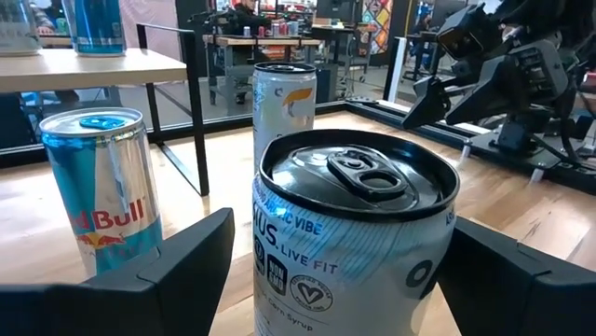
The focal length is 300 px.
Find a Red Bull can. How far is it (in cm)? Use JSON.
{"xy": [102, 187], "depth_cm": 17.1}
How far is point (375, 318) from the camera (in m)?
0.074
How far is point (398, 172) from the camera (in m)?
0.087
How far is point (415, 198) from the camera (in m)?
0.079
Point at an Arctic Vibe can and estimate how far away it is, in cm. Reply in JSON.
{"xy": [354, 244], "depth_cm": 6.7}
